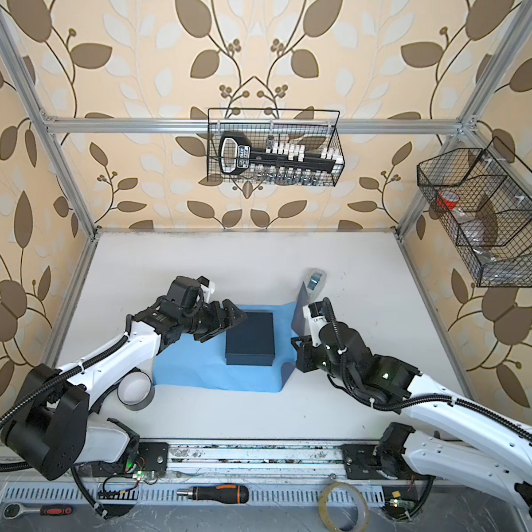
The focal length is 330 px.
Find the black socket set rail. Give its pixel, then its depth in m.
(293, 161), 0.830 m
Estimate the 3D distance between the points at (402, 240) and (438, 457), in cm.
86.0
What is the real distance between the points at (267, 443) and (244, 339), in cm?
25.1
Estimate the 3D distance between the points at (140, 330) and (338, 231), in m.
0.921
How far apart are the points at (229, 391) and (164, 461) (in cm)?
22.4
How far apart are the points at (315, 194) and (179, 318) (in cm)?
71.4
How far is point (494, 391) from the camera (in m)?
0.838
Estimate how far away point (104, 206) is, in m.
1.195
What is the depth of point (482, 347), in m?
0.872
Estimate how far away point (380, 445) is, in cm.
67.2
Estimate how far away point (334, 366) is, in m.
0.611
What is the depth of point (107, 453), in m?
0.599
